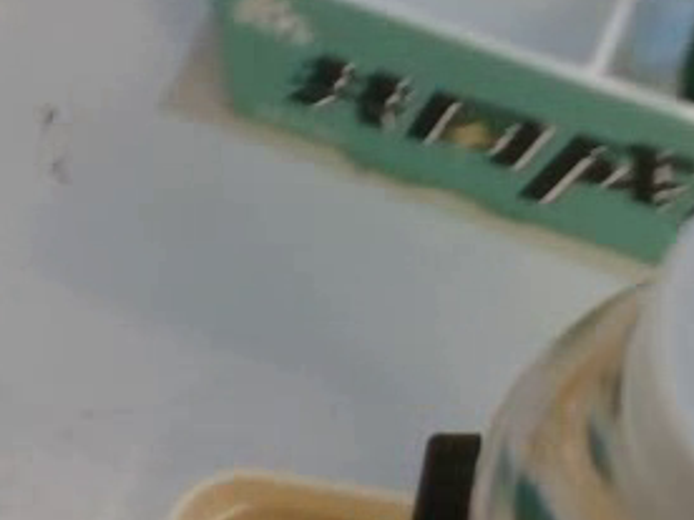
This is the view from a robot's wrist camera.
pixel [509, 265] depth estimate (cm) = 43.3
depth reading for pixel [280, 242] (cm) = 44.0
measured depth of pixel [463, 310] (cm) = 42.7
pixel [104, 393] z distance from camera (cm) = 42.1
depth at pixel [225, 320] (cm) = 42.9
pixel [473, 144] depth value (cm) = 41.3
